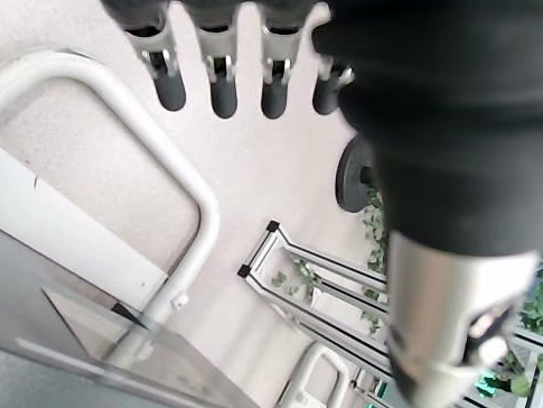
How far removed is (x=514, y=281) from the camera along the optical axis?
2.69 inches

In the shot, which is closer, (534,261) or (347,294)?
(534,261)

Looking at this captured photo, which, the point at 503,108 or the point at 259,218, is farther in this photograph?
the point at 259,218

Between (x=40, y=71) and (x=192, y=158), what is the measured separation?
35.5 centimetres

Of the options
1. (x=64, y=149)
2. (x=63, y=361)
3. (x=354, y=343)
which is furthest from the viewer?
(x=354, y=343)

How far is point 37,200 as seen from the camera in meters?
0.563

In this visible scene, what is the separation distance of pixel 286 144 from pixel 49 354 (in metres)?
0.961

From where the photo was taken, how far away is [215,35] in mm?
136

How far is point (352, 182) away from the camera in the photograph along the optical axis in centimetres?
141.0

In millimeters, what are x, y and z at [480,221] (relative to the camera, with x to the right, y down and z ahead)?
(36, 3, 61)

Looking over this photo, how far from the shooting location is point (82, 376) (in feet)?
0.648

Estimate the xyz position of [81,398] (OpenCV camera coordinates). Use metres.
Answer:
(-0.111, 0.113, 0.199)

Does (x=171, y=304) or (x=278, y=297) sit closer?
(x=171, y=304)

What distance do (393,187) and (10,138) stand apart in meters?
0.640

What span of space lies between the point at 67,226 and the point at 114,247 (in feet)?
0.327

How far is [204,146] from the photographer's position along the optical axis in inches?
33.51

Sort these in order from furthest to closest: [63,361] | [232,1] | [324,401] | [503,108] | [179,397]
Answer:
[324,401] → [179,397] → [63,361] → [232,1] → [503,108]

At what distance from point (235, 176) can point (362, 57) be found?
896 mm

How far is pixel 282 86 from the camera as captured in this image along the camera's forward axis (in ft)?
0.596

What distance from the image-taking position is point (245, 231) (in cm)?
101.1

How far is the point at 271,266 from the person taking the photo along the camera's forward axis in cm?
111.7

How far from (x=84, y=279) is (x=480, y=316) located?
2.277 ft

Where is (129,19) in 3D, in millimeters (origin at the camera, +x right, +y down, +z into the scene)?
(-41, -53, 102)
